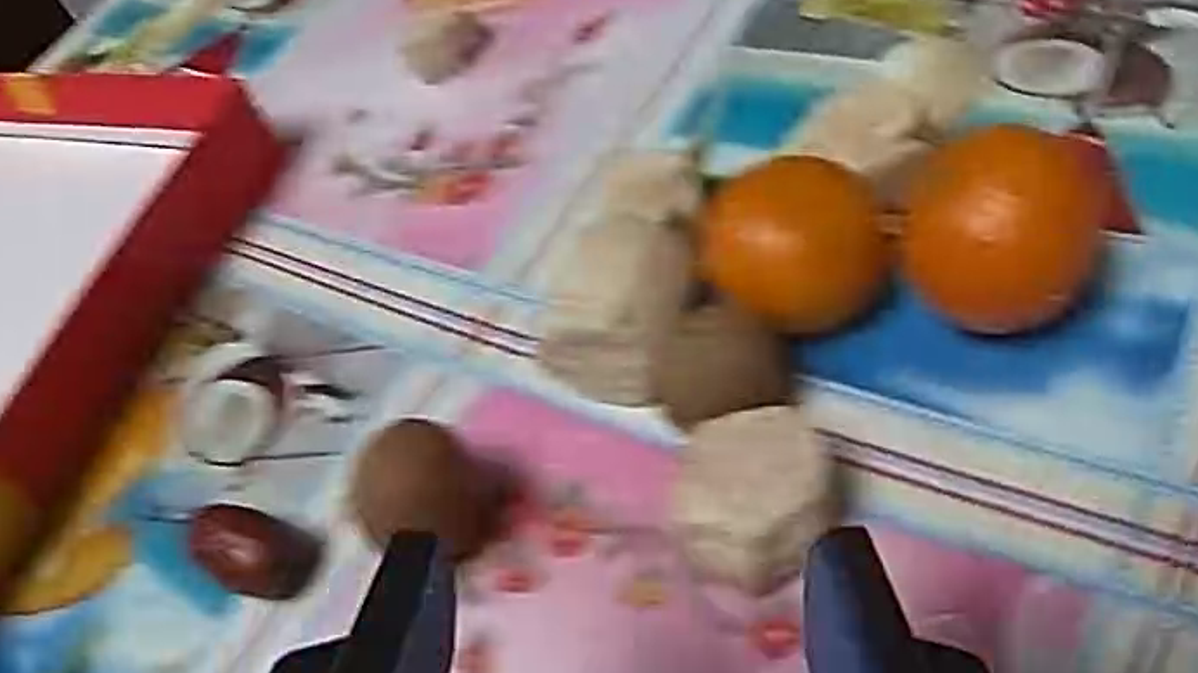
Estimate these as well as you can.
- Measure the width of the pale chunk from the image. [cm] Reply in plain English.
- A gripper closing on the pale chunk needs an opening of about 2.6 cm.
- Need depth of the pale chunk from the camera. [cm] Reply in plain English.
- From the lens, the pale chunk is about 15.4 cm away.
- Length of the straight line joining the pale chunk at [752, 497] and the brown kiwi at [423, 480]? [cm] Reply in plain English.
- A straight line from the pale chunk to the brown kiwi would be 5.4 cm long.
